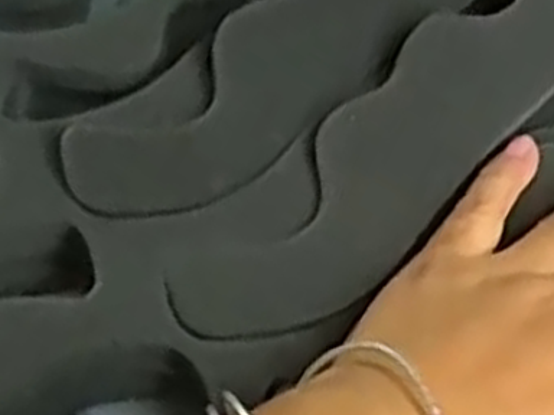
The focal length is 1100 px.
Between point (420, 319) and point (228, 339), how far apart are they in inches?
2.61

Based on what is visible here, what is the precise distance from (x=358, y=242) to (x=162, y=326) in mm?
70

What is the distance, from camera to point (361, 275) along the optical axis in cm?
36.9

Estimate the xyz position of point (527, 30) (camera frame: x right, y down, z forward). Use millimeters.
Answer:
(91, -64, 391)

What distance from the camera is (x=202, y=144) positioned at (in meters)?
0.393

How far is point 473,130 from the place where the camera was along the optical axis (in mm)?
382

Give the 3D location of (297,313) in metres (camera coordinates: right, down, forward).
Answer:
(0.007, 0.035, 0.365)

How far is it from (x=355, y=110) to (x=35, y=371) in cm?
13.8

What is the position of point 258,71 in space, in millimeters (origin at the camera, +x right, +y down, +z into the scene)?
(-6, -50, 402)

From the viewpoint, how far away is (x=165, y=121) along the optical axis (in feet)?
1.308

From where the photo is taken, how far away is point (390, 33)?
0.409m

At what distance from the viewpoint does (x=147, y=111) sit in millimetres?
400

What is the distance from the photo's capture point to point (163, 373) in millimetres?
372

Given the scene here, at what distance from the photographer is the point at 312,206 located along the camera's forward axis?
1.249 feet

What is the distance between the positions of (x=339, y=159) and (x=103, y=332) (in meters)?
0.099

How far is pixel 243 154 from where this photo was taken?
1.285ft
